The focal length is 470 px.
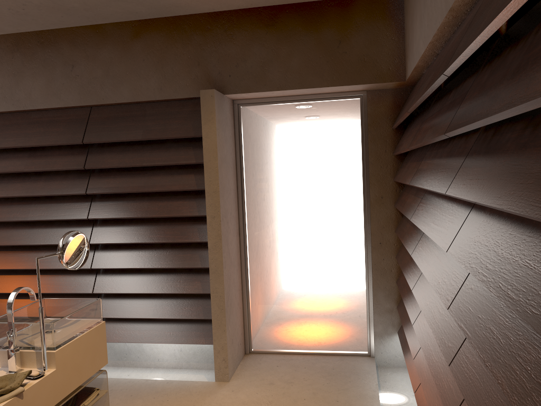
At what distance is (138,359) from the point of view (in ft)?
12.2

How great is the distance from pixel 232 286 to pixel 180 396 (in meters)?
0.81

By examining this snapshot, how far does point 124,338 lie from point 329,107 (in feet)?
7.65

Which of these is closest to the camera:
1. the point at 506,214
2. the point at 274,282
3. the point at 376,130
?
the point at 506,214

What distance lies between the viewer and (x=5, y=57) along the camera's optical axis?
363 centimetres

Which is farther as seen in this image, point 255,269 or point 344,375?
point 255,269

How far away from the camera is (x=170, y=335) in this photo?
3.51 m

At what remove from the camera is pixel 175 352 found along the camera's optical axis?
3670 mm

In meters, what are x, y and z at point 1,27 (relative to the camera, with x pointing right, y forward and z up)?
(-1.84, 3.21, 1.20)

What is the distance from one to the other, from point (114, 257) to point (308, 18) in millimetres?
2237

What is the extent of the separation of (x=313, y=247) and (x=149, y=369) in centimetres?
161

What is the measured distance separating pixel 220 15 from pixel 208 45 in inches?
8.7

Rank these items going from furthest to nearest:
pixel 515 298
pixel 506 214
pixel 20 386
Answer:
pixel 20 386
pixel 506 214
pixel 515 298

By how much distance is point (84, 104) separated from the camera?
11.6 feet

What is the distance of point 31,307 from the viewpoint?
241 cm

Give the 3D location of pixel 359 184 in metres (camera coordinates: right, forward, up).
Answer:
(0.67, 3.51, 0.14)

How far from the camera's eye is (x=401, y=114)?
9.95 ft

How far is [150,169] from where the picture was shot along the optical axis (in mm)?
3503

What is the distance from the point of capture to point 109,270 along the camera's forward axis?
3617 millimetres

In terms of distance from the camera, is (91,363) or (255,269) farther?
(255,269)

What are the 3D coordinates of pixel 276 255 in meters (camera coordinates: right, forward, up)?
(0.04, 3.66, -0.41)

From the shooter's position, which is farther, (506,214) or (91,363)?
(91,363)

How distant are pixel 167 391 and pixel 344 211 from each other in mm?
1781
